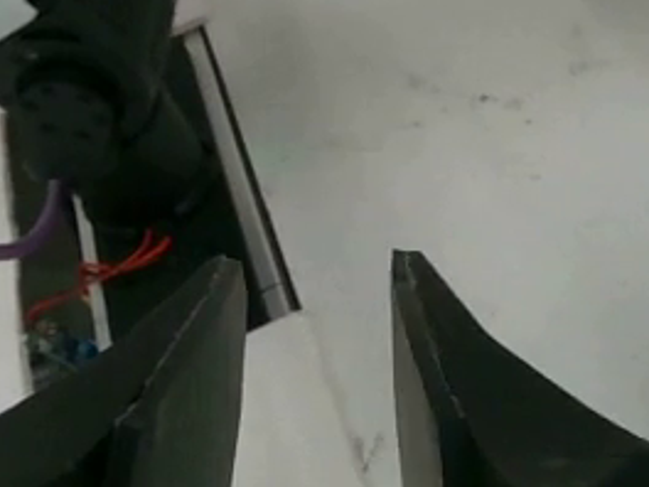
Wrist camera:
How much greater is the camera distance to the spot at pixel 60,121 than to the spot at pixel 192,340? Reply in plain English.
The depth of the spot at pixel 60,121 minus the depth of the spot at pixel 192,340 comes out to 27.3 cm.
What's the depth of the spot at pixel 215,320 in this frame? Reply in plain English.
The z-distance from the camera to the spot at pixel 215,320 is 11.8 cm.
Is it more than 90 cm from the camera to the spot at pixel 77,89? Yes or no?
No
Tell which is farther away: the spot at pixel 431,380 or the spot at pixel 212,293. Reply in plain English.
Measured from the camera, the farther of the spot at pixel 431,380 and the spot at pixel 212,293 is the spot at pixel 212,293.
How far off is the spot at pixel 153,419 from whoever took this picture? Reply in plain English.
The distance between the lens and the spot at pixel 153,419 is 8.7 cm.
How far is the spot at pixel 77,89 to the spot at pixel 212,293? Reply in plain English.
The spot at pixel 212,293 lies at a distance from the spot at pixel 77,89 of about 26.0 cm.
